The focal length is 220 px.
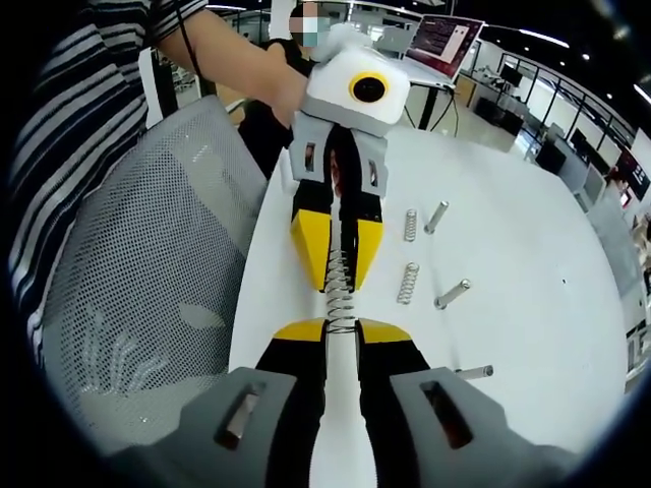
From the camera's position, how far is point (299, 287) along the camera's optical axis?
0.771ft

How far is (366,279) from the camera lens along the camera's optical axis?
25.0cm

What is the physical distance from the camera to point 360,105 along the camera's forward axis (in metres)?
0.127

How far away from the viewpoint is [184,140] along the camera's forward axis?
0.188m

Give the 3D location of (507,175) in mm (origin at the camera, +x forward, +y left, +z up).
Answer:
(515, -558, 190)

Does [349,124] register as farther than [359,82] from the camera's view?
Yes

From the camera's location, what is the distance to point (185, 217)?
194mm

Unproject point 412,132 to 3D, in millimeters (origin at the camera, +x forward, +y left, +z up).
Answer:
(567, -233, 303)

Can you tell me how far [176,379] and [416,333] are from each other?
26.1 cm

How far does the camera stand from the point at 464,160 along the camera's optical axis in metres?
0.508

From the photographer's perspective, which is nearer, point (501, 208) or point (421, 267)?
point (421, 267)

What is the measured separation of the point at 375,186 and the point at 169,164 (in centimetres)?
21.3

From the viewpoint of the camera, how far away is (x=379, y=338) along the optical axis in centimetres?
8.6

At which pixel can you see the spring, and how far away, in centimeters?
(339,301), 12.9 centimeters

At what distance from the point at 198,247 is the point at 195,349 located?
11.4 centimetres

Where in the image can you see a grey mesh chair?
(153, 284)

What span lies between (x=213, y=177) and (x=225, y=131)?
0.073m

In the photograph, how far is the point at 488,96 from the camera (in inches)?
113.14

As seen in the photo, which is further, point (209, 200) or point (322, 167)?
point (209, 200)
